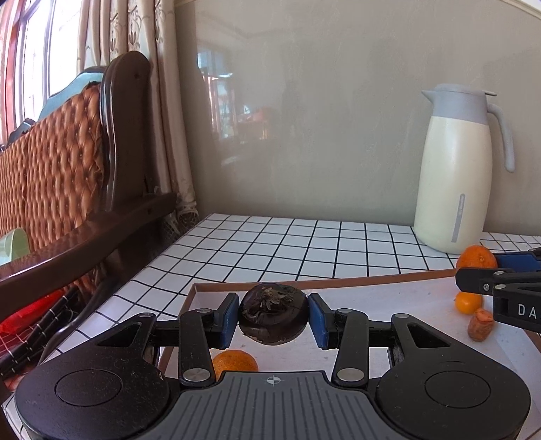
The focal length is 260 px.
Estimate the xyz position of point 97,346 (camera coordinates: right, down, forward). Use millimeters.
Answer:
(-54, 38, 62)

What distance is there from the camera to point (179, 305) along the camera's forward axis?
0.992ft

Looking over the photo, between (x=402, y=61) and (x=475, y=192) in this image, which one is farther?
(x=402, y=61)

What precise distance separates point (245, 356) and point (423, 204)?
367 millimetres

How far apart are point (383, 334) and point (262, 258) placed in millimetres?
320

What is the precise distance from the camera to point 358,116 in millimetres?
470

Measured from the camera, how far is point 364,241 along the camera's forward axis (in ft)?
1.404

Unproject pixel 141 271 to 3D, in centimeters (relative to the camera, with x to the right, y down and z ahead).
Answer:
(-20.4, 8.0, 37.6)

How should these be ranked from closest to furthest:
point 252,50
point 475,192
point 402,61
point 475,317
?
point 475,317 < point 475,192 < point 402,61 < point 252,50

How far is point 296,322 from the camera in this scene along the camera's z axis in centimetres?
12.4

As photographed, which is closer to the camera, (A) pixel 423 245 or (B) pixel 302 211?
(A) pixel 423 245

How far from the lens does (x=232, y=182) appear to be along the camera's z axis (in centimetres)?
60.3

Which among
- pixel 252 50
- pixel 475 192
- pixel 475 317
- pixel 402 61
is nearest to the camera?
pixel 475 317

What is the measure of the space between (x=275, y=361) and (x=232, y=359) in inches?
2.03

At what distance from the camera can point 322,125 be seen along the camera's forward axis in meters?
0.499

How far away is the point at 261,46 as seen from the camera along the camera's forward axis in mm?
469

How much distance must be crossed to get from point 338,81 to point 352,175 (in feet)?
0.633

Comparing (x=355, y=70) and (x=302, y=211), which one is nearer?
(x=355, y=70)

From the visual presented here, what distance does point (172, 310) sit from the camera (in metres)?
0.293

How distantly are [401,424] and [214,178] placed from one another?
61.3 centimetres

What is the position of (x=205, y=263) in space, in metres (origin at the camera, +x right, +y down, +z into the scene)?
(-0.101, 0.067, 0.395)

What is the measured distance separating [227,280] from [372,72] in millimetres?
458

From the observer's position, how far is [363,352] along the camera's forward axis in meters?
0.068
